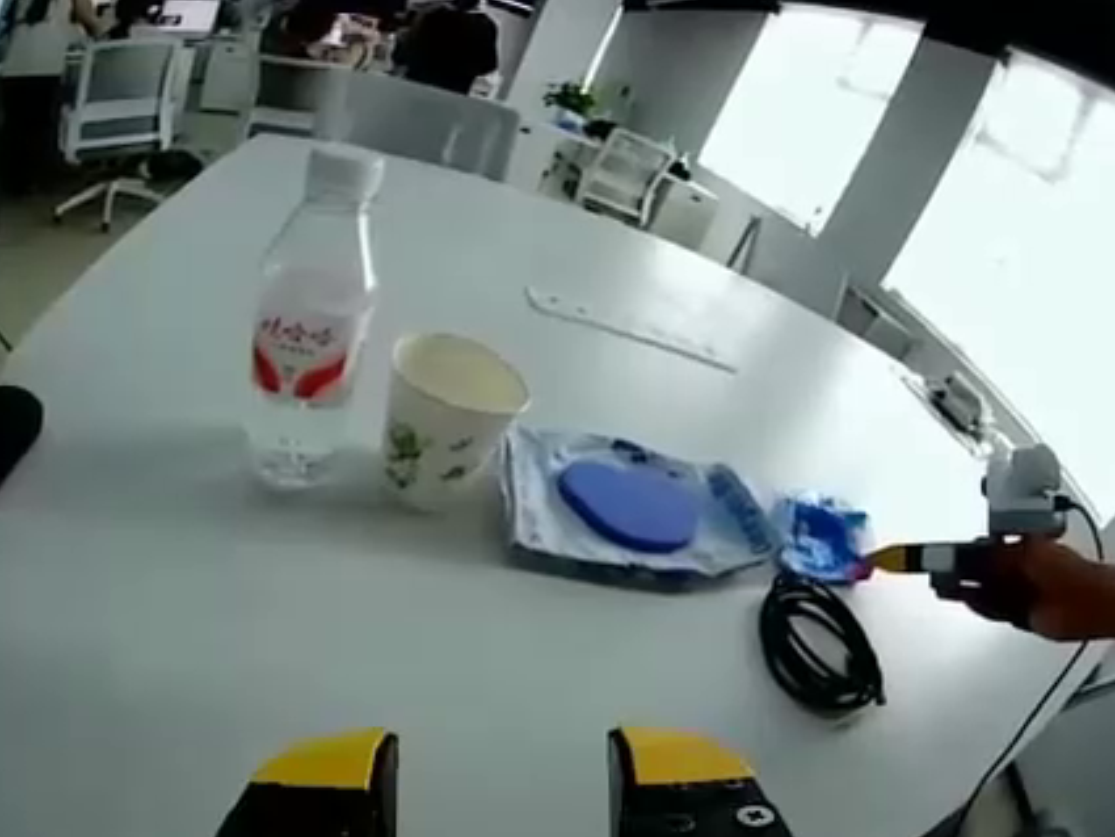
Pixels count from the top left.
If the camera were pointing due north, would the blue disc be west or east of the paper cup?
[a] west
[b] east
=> b
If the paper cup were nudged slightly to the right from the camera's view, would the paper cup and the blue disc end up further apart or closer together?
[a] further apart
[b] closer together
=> b
